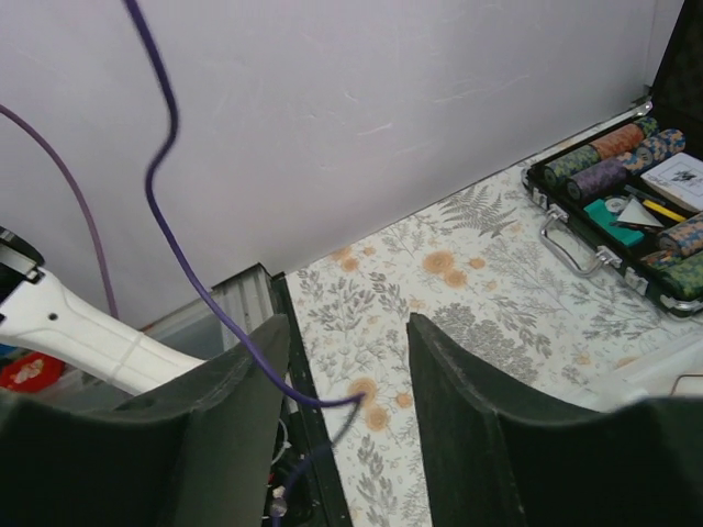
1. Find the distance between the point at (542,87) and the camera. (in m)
approximately 0.697 m
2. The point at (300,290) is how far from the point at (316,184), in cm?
approximately 17.0 cm
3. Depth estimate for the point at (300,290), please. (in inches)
approximately 27.1 in
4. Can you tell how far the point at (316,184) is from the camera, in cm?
approximately 68.8 cm
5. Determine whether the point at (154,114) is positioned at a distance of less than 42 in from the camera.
yes
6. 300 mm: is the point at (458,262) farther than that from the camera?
yes
